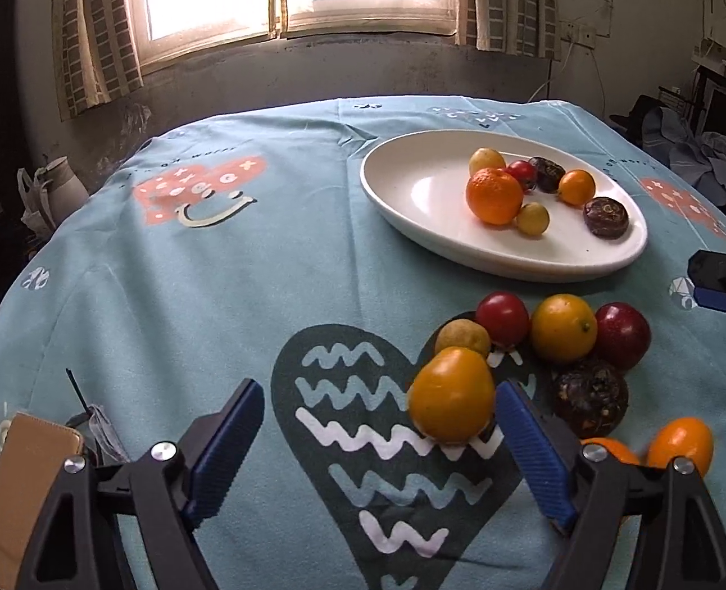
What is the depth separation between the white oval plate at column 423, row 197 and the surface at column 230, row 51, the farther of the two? 52.5cm
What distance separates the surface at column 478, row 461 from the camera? 13.2cm
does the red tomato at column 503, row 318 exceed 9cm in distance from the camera yes
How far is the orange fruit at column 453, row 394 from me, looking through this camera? 12.7cm
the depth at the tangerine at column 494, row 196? 23.4cm
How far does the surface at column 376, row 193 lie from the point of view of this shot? 26.3cm
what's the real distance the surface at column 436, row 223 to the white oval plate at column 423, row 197 4.3cm
